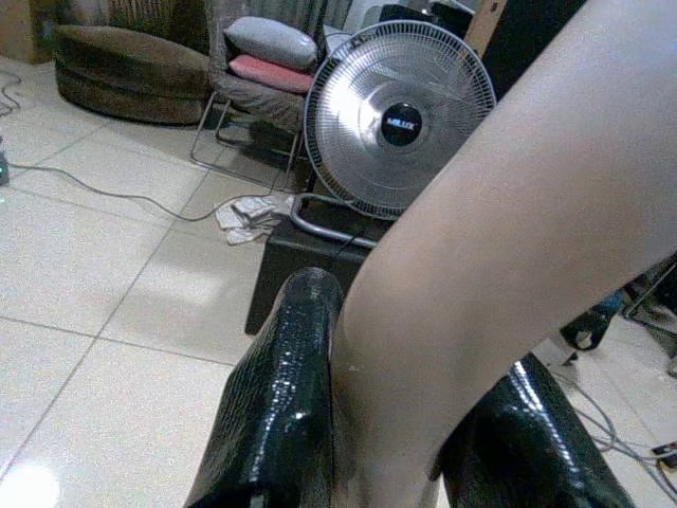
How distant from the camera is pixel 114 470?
733 mm

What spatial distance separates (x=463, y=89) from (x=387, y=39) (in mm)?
194

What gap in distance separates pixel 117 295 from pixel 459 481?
43.84 inches

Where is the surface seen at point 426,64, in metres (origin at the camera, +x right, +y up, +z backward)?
(0.188, 0.396, -0.909)

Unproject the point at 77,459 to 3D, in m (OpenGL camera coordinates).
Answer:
(-0.444, -0.357, -0.730)

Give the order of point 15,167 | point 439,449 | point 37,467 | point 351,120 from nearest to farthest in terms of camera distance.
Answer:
point 439,449 < point 37,467 < point 351,120 < point 15,167

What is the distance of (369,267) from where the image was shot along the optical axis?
0.207 feet

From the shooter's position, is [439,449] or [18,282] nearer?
[439,449]

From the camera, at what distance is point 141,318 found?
0.998m

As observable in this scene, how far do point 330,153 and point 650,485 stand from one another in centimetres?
110.6

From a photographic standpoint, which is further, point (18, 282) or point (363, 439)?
point (18, 282)

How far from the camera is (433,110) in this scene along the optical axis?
921mm

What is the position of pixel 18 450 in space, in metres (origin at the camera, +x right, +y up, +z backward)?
(-0.532, -0.333, -0.716)

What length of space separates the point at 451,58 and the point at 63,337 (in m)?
1.008

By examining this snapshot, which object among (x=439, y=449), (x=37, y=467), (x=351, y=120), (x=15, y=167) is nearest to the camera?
(x=439, y=449)

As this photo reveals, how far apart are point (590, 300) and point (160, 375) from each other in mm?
959

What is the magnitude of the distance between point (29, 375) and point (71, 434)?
15.9 centimetres

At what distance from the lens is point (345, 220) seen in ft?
3.485

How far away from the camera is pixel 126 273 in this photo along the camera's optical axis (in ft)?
3.599

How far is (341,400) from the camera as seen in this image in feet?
0.210

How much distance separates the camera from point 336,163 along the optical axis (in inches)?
37.92

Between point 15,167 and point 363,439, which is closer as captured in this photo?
point 363,439

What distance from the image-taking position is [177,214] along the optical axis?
54.39 inches
